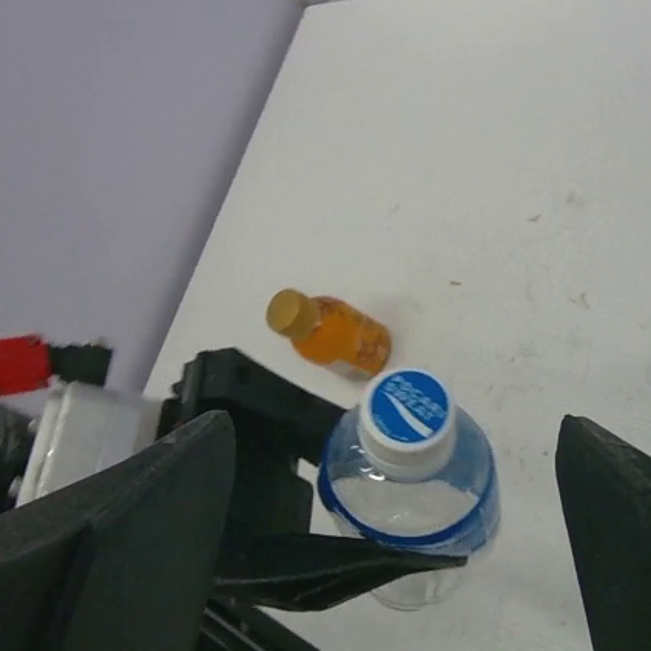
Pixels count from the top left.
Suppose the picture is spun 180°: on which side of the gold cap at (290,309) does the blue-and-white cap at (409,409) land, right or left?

Left.

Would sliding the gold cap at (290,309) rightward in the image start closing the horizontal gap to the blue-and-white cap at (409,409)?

Yes.

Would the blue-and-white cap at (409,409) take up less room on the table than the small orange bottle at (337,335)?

Yes.

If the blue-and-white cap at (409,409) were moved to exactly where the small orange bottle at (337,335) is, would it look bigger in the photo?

No.

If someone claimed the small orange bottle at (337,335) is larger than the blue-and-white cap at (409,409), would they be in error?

No.

